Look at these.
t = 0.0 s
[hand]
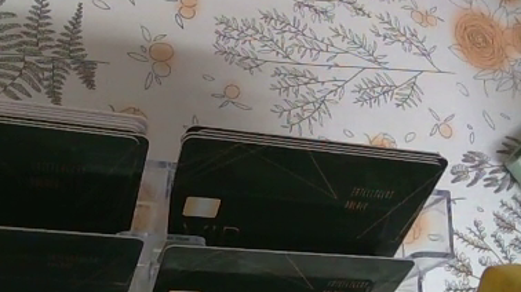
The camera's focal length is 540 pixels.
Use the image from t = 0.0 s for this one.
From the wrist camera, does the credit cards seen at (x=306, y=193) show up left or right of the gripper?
Right.

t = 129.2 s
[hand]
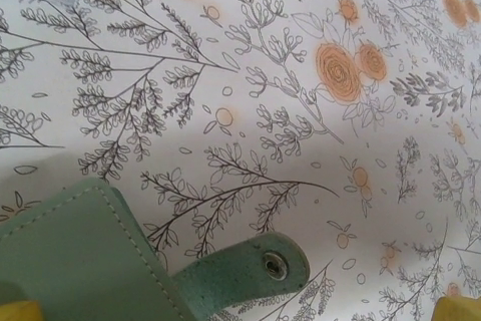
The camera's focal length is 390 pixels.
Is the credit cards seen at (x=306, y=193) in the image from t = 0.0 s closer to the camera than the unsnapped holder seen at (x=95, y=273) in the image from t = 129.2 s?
Nope.

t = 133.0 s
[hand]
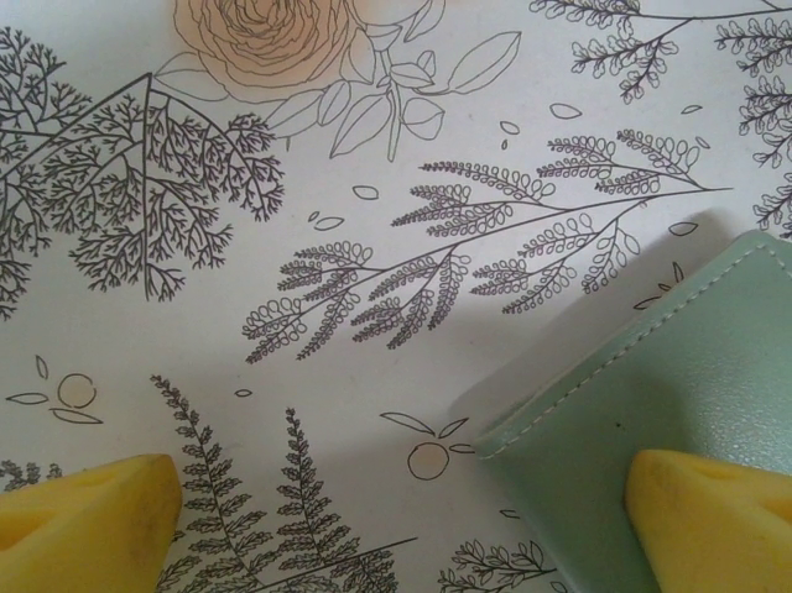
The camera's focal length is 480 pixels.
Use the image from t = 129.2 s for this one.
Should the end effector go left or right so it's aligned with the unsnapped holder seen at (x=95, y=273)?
Left.

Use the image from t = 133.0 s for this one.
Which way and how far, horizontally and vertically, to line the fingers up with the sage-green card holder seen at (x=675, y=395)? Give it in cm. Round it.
Right: 5 cm, up: 1 cm.

